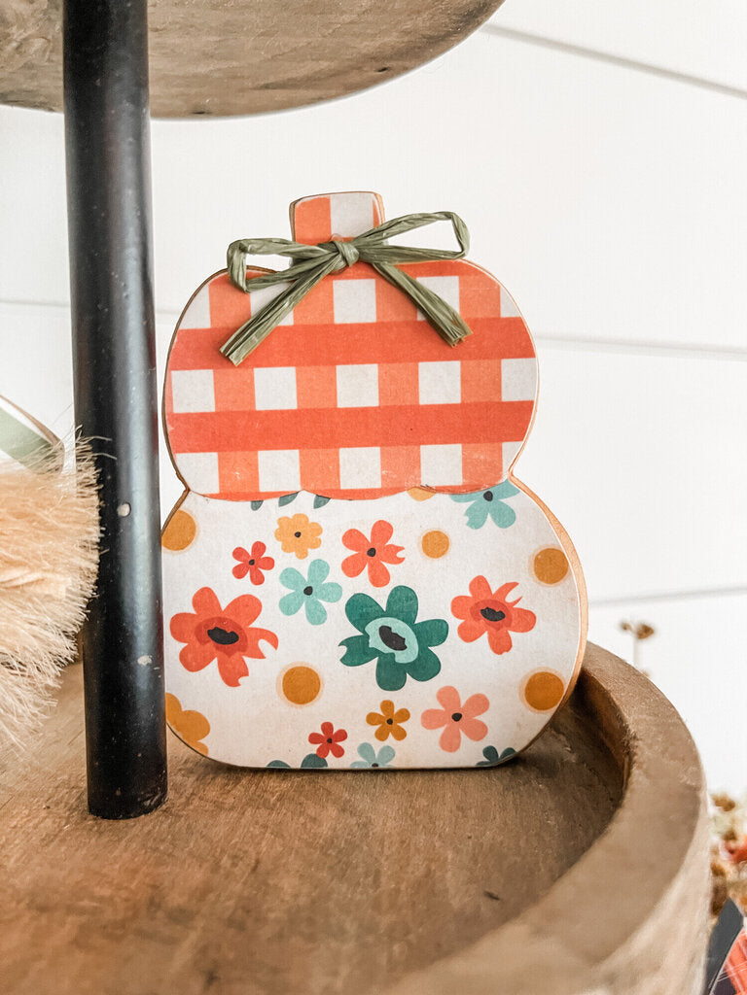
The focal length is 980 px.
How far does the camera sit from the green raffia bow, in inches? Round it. roughly 10in
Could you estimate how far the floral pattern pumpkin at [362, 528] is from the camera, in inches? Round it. roughly 10in
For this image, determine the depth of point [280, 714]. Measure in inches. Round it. roughly 10in
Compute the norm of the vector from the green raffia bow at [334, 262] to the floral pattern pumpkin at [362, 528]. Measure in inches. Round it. roughly 3in
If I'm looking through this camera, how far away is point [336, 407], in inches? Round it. roughly 10in
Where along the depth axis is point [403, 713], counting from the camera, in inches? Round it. roughly 10in
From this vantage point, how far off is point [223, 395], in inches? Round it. roughly 10in
